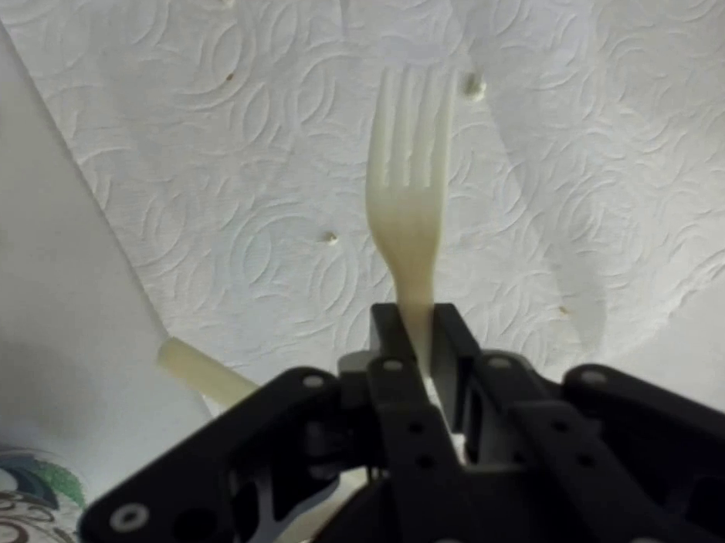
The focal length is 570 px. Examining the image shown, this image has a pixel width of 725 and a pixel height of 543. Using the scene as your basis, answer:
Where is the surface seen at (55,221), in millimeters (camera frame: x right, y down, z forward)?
(-119, -19, 210)

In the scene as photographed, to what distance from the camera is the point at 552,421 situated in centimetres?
10.3

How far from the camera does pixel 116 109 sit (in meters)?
0.215

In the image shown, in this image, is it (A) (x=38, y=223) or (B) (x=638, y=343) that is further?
(B) (x=638, y=343)

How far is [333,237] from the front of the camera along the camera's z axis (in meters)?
0.251

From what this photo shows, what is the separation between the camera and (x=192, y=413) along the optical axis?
23.4 cm

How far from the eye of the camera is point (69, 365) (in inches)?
8.48

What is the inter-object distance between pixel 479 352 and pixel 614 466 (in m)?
0.050

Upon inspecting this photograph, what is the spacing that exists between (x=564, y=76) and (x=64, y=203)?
0.236m

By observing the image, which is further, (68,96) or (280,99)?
(280,99)

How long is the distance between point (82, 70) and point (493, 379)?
189 millimetres

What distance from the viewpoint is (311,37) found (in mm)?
241

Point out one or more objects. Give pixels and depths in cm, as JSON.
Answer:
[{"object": "fork", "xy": [408, 211], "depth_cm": 17.3}, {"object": "napkin", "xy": [272, 173], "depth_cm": 23.9}]

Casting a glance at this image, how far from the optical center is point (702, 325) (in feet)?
1.092

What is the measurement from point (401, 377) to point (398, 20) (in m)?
0.187

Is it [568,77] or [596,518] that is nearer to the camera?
[596,518]

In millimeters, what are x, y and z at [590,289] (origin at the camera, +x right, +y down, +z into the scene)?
(116, 9, 301)

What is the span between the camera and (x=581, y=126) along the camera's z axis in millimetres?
292
